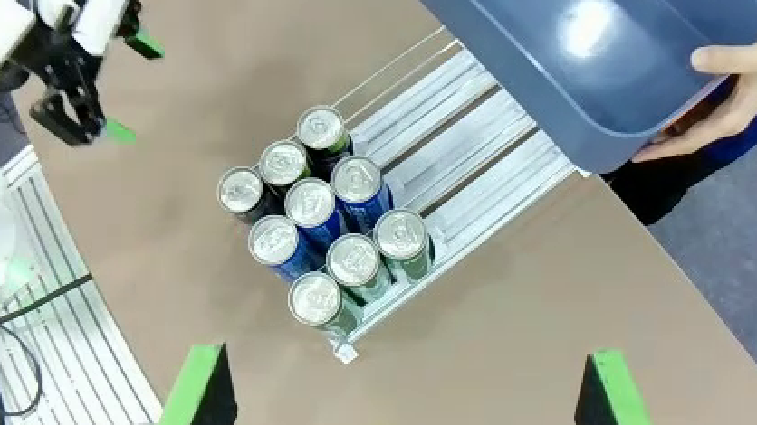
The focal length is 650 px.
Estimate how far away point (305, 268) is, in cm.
68.8
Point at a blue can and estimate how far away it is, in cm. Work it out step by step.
Location: (363, 192)
Edge pixels: (342, 203), (382, 179)
Size in the image = √((382 - 342)² + (203 - 179)²) = 47 px
Actual size ≈ 4.7 cm
Distance from the camera = focal length × actual size / size in the image = 650 × 4.7 / 47 = 65.0 cm
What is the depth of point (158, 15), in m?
0.932
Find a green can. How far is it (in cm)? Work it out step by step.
Location: (402, 237)
Edge pixels: (383, 255), (426, 234)
Size in the image = √((426 - 383)² + (255 - 234)²) = 48 px
Actual size ≈ 4.7 cm
Distance from the camera = focal length × actual size / size in the image = 650 × 4.7 / 48 = 63.6 cm
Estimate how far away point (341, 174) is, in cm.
66.0
